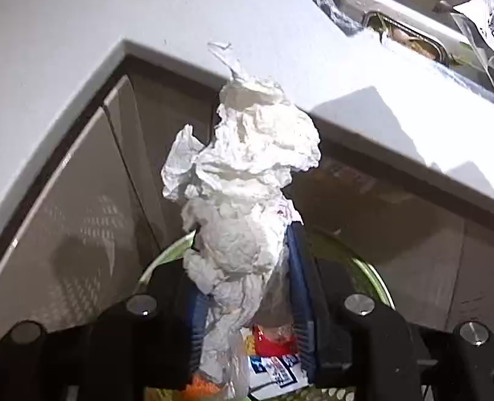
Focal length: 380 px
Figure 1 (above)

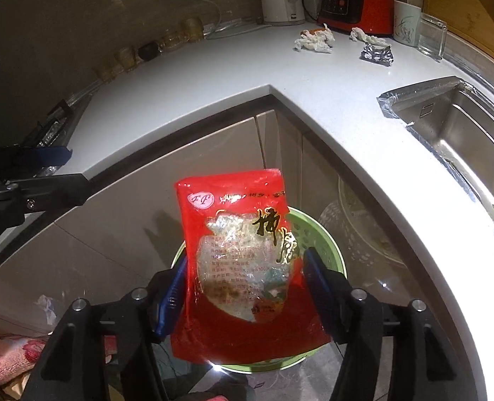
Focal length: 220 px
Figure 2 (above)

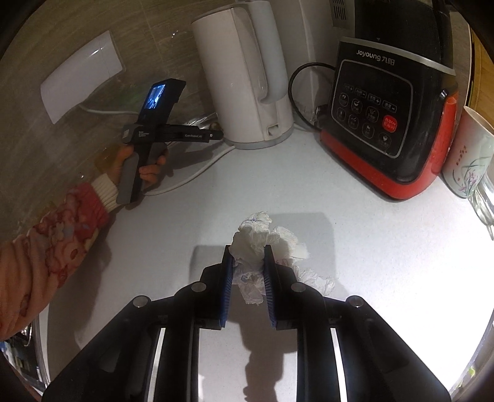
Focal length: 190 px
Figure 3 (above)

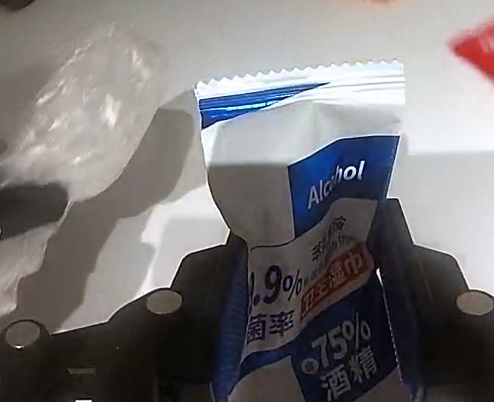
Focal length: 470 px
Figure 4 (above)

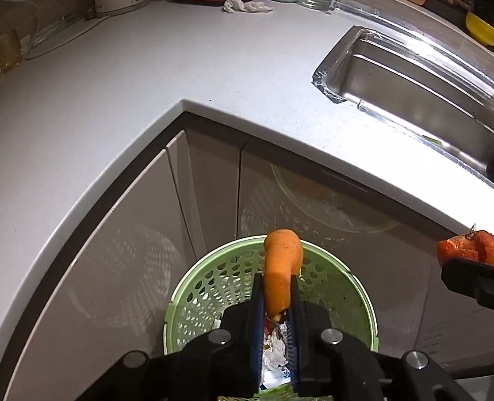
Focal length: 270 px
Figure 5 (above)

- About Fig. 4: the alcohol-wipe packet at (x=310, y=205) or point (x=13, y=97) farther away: point (x=13, y=97)
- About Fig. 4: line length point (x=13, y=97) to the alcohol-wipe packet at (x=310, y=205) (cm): 33
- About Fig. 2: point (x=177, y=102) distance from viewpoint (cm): 31
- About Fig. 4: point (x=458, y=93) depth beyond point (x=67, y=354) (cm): 15
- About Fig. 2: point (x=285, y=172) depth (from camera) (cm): 44
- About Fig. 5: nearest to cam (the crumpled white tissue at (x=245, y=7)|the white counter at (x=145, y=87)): white counter
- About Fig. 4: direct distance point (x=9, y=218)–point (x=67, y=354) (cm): 9
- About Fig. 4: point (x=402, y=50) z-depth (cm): 25
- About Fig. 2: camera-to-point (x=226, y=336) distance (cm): 9
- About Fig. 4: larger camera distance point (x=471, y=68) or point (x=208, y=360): point (x=471, y=68)
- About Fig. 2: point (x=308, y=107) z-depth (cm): 24
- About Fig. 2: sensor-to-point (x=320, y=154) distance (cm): 26
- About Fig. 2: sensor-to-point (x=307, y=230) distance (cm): 34
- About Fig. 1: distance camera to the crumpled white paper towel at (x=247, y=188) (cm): 11
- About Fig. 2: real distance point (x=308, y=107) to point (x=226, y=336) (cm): 24
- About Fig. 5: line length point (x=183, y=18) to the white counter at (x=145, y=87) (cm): 28
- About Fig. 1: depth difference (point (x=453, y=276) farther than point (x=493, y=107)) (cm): 11
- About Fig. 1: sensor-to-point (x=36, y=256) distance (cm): 26
